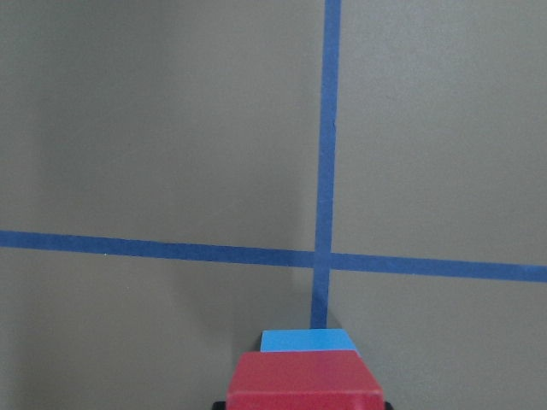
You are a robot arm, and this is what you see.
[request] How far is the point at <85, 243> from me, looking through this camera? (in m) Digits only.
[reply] 0.244
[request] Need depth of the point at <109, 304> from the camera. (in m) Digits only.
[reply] 0.242
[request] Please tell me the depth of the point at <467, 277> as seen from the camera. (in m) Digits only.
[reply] 0.242
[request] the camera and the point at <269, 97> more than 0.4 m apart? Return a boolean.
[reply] false
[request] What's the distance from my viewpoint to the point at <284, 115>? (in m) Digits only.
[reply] 0.245
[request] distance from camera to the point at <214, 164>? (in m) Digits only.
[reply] 0.244
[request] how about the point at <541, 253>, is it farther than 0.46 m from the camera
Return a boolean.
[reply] false
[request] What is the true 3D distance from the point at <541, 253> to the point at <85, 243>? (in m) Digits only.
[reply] 0.279
